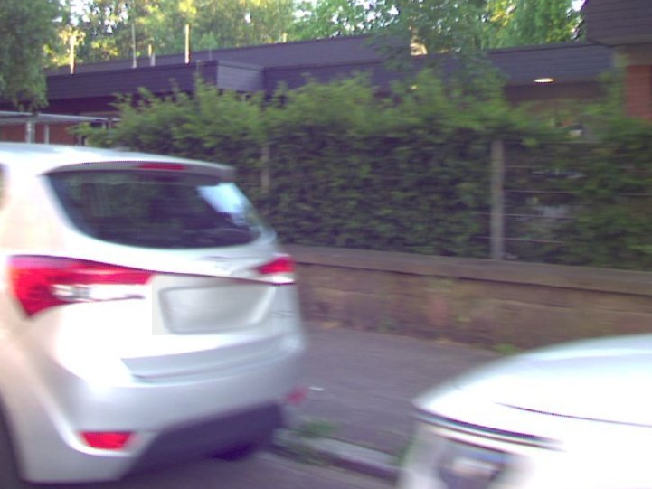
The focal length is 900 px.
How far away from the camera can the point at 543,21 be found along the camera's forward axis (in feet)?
134

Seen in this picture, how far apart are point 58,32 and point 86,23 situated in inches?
24.6

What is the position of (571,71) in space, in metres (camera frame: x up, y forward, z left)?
(3.39, 18.58, -4.88)

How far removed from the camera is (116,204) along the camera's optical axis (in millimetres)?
3619

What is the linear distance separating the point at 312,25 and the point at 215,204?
2377 inches

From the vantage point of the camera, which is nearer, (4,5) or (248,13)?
(4,5)

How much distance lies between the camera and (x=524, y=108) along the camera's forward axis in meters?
7.85

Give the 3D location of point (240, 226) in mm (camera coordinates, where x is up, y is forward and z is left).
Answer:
(79, 4082, 387)

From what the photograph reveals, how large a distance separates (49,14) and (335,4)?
4882 cm

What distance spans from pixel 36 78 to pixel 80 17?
1712mm

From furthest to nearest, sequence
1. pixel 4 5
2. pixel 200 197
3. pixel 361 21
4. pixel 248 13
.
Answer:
pixel 248 13, pixel 361 21, pixel 4 5, pixel 200 197

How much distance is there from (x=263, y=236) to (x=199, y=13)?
68356 millimetres

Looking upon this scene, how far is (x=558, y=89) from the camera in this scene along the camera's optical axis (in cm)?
2040

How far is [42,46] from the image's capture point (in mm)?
14547

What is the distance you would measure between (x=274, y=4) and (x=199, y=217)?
2632 inches

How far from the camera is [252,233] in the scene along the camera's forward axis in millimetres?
4169

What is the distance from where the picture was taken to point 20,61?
1600 centimetres

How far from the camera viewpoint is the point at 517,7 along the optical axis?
4085 centimetres

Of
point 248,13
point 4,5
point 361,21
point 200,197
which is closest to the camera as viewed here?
point 200,197

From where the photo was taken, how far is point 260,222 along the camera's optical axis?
13.9 feet

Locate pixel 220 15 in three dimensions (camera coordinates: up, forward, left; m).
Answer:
(17.36, 68.76, 8.27)

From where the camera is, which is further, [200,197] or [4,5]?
[4,5]
